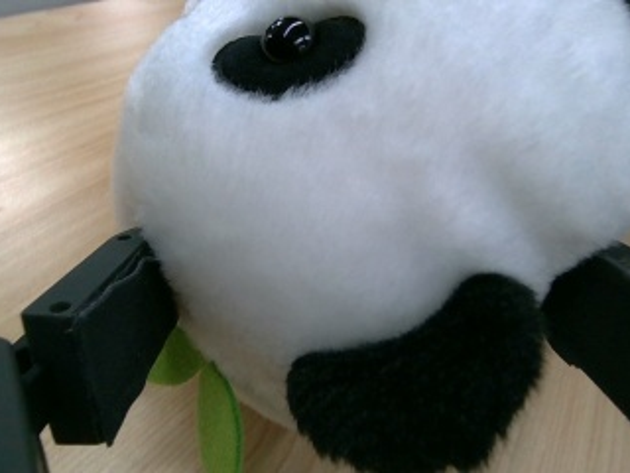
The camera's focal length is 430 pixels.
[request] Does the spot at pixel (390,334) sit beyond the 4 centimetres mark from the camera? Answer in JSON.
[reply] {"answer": true}
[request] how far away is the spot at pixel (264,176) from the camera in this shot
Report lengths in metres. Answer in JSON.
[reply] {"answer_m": 0.081}
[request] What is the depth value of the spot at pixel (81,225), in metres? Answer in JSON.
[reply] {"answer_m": 0.193}
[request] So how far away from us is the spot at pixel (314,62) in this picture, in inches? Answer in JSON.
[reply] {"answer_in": 3.3}
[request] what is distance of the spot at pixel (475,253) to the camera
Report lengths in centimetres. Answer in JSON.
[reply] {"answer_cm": 7.7}
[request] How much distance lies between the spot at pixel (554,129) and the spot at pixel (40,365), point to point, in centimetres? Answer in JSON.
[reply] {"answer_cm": 8.9}
